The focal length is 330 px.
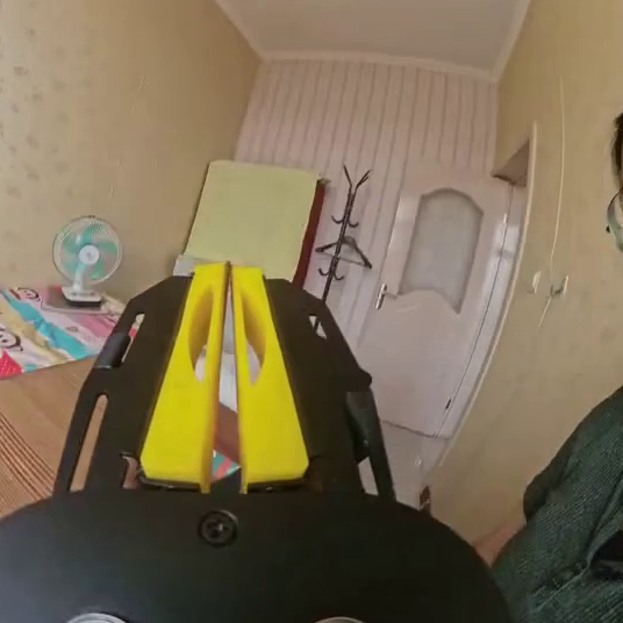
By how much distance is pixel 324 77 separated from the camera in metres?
2.540

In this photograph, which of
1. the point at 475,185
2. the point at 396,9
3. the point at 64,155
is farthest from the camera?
the point at 475,185

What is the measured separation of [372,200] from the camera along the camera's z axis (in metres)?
2.593

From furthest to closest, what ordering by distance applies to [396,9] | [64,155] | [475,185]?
[475,185] → [396,9] → [64,155]

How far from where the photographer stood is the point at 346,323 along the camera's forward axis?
2.668 metres

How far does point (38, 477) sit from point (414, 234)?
2.684 metres

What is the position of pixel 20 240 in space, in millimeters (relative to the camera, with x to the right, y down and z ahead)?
(-1431, -329, 1169)

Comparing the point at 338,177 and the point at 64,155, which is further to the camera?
the point at 338,177

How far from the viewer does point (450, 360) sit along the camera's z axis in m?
2.605

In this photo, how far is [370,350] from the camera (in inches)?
105.64

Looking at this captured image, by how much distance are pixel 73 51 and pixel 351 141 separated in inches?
86.17

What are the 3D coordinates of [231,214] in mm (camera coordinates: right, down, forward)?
(-611, -762, 2445)

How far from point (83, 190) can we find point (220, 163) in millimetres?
1287

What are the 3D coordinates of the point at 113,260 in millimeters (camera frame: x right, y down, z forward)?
(-996, -245, 1440)

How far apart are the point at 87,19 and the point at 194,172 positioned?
1.399 m

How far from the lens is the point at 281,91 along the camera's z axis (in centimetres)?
260.7

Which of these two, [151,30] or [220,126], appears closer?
[151,30]

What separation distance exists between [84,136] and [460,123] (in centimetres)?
284.0

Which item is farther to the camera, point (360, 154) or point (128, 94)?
point (360, 154)

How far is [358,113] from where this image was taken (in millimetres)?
2535

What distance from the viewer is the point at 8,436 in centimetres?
51.9

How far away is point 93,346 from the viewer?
1094 mm

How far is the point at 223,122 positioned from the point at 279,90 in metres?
0.673
